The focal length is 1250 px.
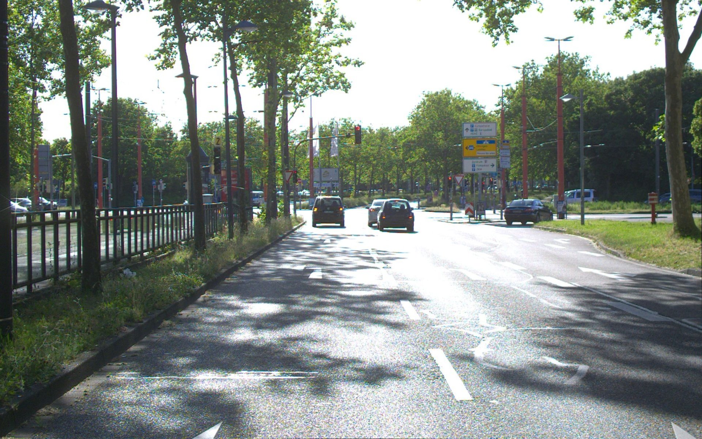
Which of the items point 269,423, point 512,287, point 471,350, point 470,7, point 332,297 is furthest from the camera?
point 470,7

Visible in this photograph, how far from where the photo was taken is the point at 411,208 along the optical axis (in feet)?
194

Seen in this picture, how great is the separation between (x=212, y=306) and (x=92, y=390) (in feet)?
25.3

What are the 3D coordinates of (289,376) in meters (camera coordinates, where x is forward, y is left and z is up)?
(10.82, 0.51, -1.38)

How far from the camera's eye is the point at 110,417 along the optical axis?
8817 mm

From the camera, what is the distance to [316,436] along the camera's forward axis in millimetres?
8154

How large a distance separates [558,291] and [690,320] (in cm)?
473

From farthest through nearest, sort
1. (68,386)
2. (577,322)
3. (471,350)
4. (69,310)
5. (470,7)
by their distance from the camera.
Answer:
(470,7) > (577,322) > (69,310) > (471,350) > (68,386)

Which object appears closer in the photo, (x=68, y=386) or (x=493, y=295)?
(x=68, y=386)

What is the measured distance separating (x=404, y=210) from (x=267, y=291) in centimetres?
3910

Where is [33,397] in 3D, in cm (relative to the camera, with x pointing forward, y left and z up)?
(837, 211, -121)

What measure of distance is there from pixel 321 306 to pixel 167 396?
8080 millimetres

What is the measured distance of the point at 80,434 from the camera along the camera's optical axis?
8.13 metres

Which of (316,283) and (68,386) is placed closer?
(68,386)

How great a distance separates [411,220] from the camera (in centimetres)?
5884

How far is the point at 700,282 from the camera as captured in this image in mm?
23417

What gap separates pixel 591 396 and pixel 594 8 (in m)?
32.0

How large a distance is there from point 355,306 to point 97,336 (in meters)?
6.57

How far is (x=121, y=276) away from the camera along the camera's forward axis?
18.6 metres

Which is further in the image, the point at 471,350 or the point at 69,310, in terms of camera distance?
the point at 69,310

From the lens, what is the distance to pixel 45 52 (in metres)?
61.8

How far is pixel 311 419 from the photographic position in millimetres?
8787

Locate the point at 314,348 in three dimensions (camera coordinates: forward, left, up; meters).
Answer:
(12.72, 0.34, -1.35)
